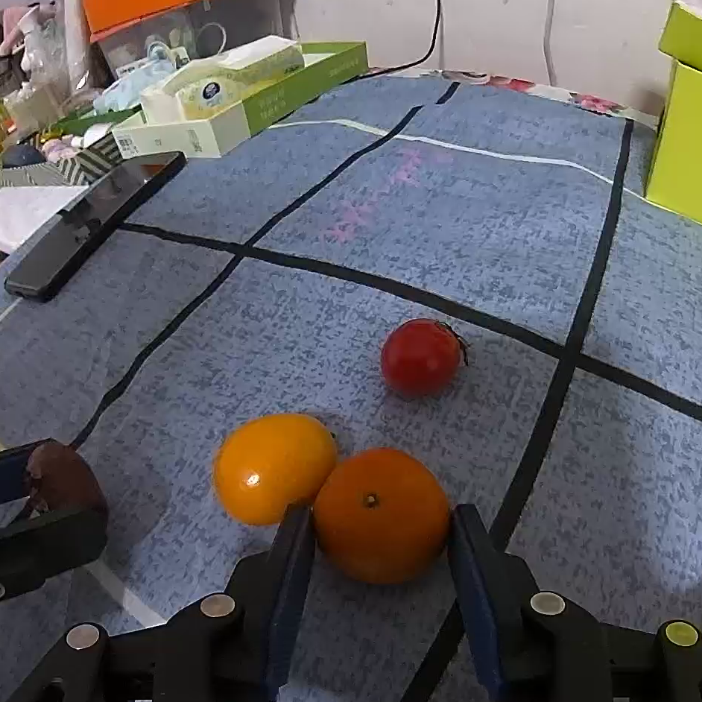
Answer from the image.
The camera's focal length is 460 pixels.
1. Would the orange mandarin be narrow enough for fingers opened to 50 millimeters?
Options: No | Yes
Yes
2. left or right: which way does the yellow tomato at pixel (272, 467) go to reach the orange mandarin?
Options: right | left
right
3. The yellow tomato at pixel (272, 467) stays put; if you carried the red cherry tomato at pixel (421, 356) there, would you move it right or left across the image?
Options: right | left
left
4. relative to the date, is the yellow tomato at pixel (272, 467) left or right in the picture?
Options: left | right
right
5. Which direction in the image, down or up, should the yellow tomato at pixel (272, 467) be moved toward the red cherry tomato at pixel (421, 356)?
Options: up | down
up
